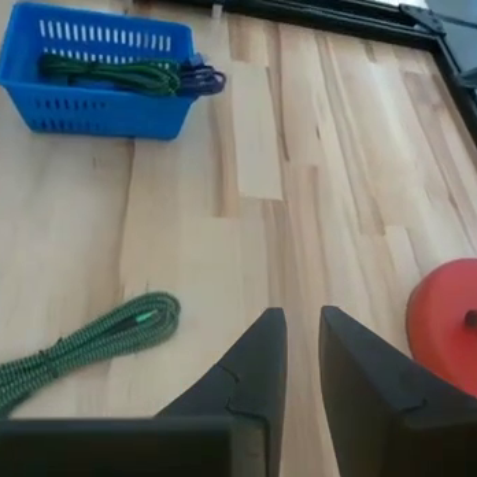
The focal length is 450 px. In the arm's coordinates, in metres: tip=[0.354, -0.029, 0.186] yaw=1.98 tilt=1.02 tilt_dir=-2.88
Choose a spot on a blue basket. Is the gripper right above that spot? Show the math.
Blue basket: at (85, 34)
Where the gripper would land: (205, 473)
Gap right in the picture ≈ -0.146 m
Gap up in the picture ≈ 0.354 m
Picture right, in the arm's axes = (cos(yaw), sin(yaw)) = (cos(1.98), sin(1.98)) = (-0.398, 0.917)
Picture up, in the arm's axes = (-sin(yaw), cos(yaw)) = (-0.917, -0.398)
Move = gap right * picture right + gap up * picture up = -0.146 * (-0.398, 0.917) + 0.354 * (-0.917, -0.398) = (-0.267, -0.275) m
Goal = tip + move = (0.354, -0.029) + (-0.267, -0.275) = (0.087, -0.304) m
Length of the move = sqrt((-0.267)^2 + (-0.275)^2) = 0.383 m
Lined up (within 0.02 m)? 0.383 >= 0.02, so no
